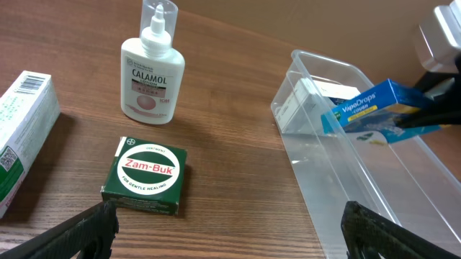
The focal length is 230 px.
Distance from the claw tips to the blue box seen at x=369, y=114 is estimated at 21 centimeters.
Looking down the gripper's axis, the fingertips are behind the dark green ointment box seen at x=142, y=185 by 9 centimeters.
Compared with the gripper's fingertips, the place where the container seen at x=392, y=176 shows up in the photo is higher.
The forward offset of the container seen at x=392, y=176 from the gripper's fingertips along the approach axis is 18 centimeters.
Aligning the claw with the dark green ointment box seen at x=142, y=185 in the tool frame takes 8 centimeters left and 6 centimeters down.
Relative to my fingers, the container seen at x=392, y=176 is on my right.
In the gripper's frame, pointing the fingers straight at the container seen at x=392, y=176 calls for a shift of 21 centimeters right and 12 centimeters down.
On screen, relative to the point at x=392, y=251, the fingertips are higher.
